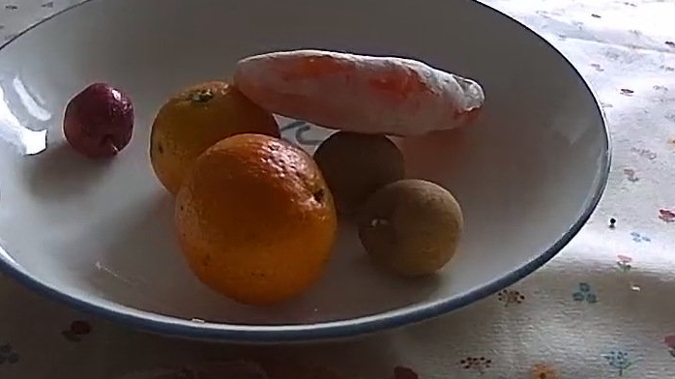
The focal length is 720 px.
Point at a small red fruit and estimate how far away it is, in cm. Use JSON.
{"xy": [101, 118], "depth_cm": 23.4}
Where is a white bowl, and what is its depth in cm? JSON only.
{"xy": [78, 227], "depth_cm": 21.5}
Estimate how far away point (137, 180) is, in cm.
23.3
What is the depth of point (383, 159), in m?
0.200
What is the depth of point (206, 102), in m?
0.205
